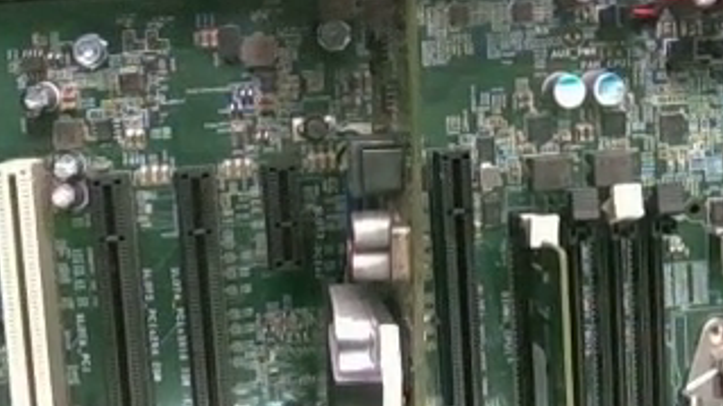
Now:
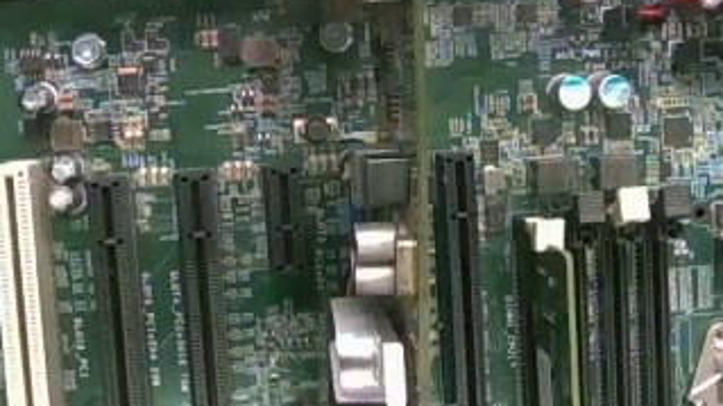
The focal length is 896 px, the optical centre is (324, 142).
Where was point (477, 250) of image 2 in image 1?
[473, 246]
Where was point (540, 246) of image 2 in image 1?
[535, 242]
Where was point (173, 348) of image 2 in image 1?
[174, 343]
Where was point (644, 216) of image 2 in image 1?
[638, 213]
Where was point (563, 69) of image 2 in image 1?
[558, 67]
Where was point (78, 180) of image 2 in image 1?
[79, 178]
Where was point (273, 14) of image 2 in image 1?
[271, 14]
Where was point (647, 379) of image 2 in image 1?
[642, 374]
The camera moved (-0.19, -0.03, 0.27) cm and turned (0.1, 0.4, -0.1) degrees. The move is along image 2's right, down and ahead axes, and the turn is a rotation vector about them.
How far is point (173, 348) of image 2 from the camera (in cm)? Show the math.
Match in image 1: (174, 343)
Lens distortion: small
With the camera's turn undone = (174, 343) rotated by (-0.1, -0.4, 0.1) degrees = (167, 345)
Disparity in x = 167 - 173 = -6 px, too small to triangulate
Estimated depth: about 21.7 cm
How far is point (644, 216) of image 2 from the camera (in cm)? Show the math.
Match in image 1: (638, 213)
Lens distortion: small
With the camera's turn undone = (638, 213) rotated by (-0.1, -0.4, 0.1) degrees = (631, 215)
Disparity in x = 631 - 644 = -13 px
Pixels from centre = 631 - 324 = 307 px
Depth = (focal length * move right - pixels from centre * move ahead) / disparity = (896 * (-0.19) - 307 * 0.27) / (-13) = (-170.24 - 82.89) / (-13) = -253.13 / (-13) = 19.5 cm
